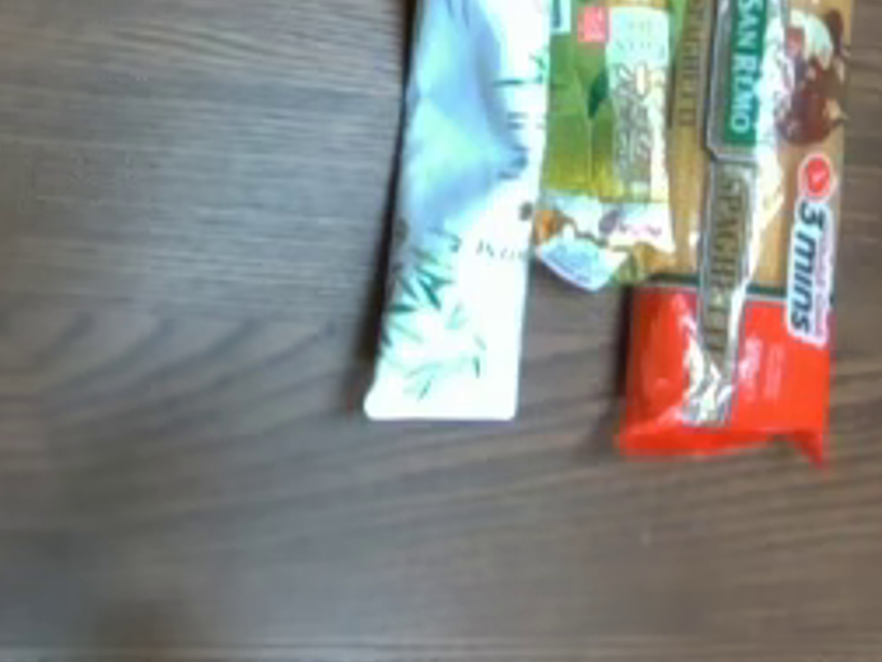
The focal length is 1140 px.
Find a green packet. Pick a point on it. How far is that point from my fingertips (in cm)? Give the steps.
Where the fingertips would meet: at (367, 573), depth ≈ 9.5 cm
Green packet: at (603, 236), depth ≈ 42.8 cm
Ahead = object depth − fingertip depth = 42.8 − 9.5 = 33.3 cm
Right of the fingertips ≈ 8.5 cm
Down from the fingertips ≈ -0.9 cm
Straight-line distance = √(ahead² + right² + down²) = √(33.3² + 8.5² + (-0.9)²) = 34.4 cm
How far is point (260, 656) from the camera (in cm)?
43.0
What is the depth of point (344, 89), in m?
0.454
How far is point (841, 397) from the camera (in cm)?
49.0
